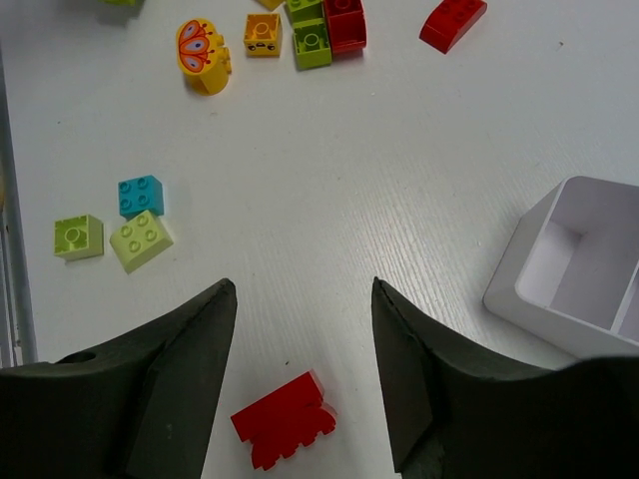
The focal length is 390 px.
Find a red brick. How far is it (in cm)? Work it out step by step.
Pixel: (282, 420)
Edges: (250, 443), (323, 399)
Size in the image = sqrt((323 - 250)^2 + (443 - 399)^2) = 85 px
Real size: about 5.8 cm
Depth = focal length * real size / size in the image = 390 * 5.8 / 85 = 26.6 cm
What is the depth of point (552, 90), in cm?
34.6
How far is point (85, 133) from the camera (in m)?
0.383
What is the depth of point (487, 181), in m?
0.330
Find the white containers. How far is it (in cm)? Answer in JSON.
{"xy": [574, 270], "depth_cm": 28.9}
